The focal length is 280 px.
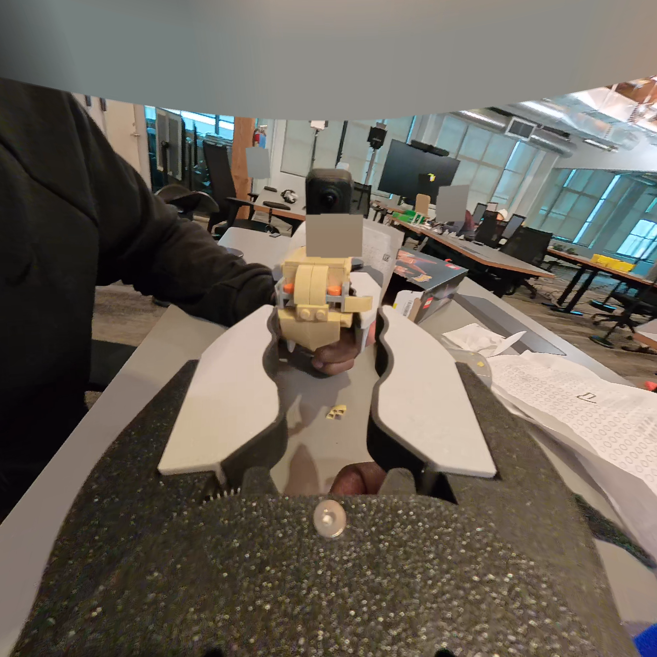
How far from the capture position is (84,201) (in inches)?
8.92

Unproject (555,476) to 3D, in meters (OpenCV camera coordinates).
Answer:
(0.050, 0.033, 0.061)

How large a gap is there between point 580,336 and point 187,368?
4525 mm

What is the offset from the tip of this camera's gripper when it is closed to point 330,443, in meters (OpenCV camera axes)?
(0.002, 0.109, 0.094)

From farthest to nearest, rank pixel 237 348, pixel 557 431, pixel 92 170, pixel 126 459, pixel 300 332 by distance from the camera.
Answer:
pixel 557 431
pixel 92 170
pixel 300 332
pixel 237 348
pixel 126 459

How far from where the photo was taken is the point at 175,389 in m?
0.08

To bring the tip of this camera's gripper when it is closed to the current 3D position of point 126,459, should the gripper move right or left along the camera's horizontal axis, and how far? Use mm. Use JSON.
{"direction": "left", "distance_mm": 45}

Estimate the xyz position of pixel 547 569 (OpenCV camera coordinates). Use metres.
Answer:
(0.038, 0.041, 0.047)

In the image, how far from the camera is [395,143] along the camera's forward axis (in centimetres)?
479.6

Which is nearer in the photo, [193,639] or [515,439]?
[193,639]

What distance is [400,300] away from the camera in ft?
1.43

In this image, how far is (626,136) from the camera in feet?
16.09

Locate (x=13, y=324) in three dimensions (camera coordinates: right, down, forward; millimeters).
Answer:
(-204, -3, 178)

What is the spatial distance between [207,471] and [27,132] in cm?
27.2

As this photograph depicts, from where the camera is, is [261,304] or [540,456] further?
[261,304]

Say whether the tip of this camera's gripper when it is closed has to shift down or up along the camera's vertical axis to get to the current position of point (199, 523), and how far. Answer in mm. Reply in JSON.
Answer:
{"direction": "down", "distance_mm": 44}

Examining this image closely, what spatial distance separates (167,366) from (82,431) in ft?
0.28

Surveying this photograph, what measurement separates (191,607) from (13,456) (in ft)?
0.76

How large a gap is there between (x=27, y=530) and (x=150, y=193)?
0.33m

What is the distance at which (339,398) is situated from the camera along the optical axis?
0.950ft

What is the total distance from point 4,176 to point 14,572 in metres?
0.22

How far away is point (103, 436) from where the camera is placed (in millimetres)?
201

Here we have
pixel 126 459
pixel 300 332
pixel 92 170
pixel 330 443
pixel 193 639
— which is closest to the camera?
pixel 193 639

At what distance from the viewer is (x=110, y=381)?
357mm

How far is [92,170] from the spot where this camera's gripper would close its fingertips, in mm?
285

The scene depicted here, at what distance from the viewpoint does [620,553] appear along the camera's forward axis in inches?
8.32

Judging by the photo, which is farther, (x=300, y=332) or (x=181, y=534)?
(x=300, y=332)
